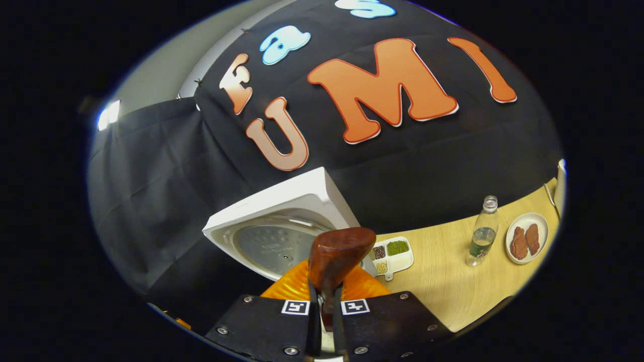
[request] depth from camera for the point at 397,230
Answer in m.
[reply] It's roughly 0.543 metres from the lens.
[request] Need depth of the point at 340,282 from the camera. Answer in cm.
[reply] Looks like 8.7 centimetres.
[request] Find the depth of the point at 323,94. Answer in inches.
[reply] Approximately 15.7 inches.
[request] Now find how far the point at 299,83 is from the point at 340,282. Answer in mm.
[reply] They're about 533 millimetres apart.
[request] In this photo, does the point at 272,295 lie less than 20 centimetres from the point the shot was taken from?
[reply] Yes.
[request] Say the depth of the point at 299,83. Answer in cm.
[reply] Somewhere near 39.8 centimetres.
